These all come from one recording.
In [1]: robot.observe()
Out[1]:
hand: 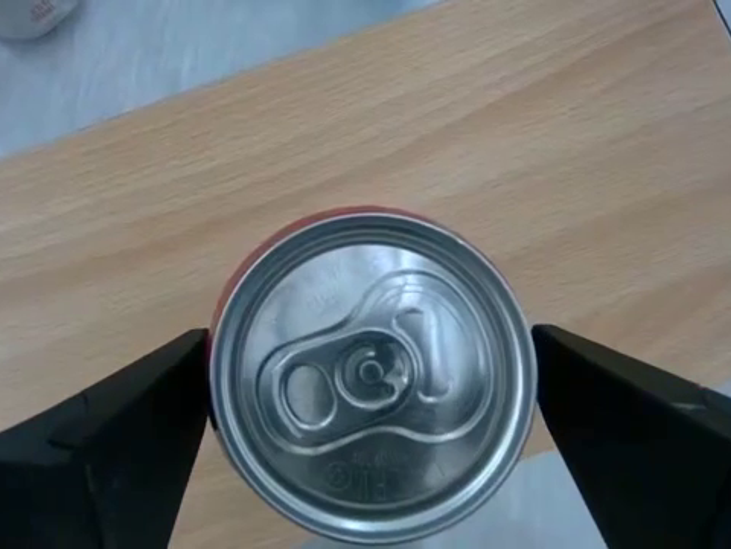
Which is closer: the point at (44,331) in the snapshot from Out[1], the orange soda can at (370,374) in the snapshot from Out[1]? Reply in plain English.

Out of the point at (44,331) in the snapshot from Out[1] and the orange soda can at (370,374) in the snapshot from Out[1], closest to the camera is the orange soda can at (370,374) in the snapshot from Out[1].

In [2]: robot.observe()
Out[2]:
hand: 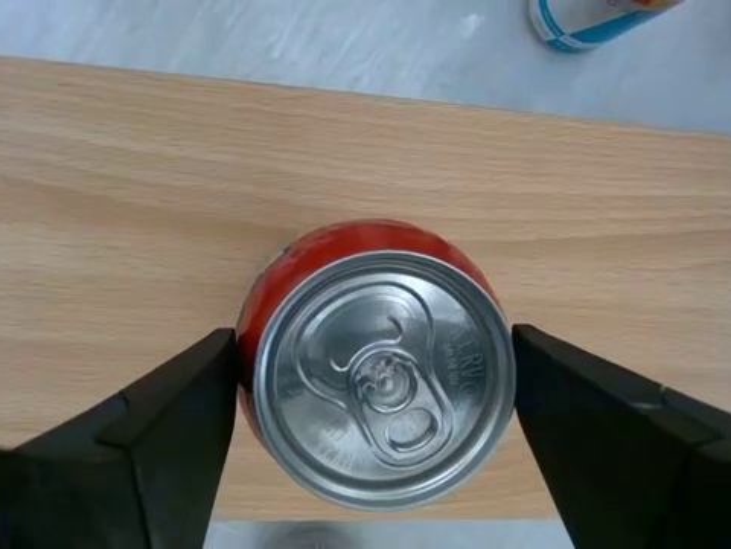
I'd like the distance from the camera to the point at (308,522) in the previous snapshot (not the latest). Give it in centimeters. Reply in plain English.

From where the picture was taken, the point at (308,522) in the previous snapshot (not the latest) is about 8.6 cm away.

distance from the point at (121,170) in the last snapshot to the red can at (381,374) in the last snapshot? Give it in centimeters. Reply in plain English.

Straight-line distance, the point at (121,170) in the last snapshot to the red can at (381,374) in the last snapshot: 15.9 cm.

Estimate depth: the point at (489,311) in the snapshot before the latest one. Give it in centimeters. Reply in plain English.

The depth of the point at (489,311) in the snapshot before the latest one is 9.9 cm.

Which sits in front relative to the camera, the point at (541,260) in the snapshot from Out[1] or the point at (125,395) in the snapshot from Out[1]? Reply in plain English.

In the depth comparison of the point at (541,260) in the snapshot from Out[1] and the point at (125,395) in the snapshot from Out[1], the closer one is the point at (125,395) in the snapshot from Out[1].

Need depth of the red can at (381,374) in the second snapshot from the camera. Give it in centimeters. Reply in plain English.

The z-distance from the camera to the red can at (381,374) in the second snapshot is 10.2 cm.

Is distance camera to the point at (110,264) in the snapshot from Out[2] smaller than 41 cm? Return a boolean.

True

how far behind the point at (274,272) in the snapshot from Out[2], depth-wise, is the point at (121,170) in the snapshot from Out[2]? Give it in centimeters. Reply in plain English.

Along the depth axis, the point at (121,170) in the snapshot from Out[2] lies beyond the point at (274,272) in the snapshot from Out[2] by 9.4 cm.

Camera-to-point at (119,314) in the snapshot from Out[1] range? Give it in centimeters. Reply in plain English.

The distance between the lens and the point at (119,314) in the snapshot from Out[1] is 20.2 cm.

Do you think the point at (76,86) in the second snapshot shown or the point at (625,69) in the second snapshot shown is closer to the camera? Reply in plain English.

Between the point at (76,86) in the second snapshot shown and the point at (625,69) in the second snapshot shown, the lens is nearest to the point at (76,86) in the second snapshot shown.

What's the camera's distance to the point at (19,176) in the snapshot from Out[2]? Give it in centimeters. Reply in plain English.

The point at (19,176) in the snapshot from Out[2] has a depth from the camera of 19.1 cm.

